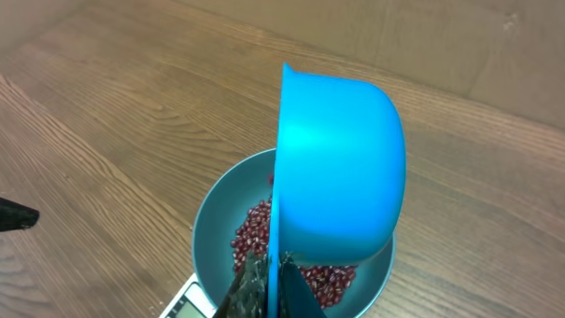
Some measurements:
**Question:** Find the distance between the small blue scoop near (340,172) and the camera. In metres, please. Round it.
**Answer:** 0.09 m

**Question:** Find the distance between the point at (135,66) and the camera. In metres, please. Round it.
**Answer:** 0.58 m

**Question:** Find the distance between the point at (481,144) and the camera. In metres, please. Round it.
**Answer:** 0.40 m

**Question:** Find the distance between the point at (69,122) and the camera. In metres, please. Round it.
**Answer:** 0.51 m

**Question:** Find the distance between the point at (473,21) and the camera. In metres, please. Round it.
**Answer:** 0.37 m

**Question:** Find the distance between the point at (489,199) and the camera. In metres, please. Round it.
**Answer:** 0.35 m

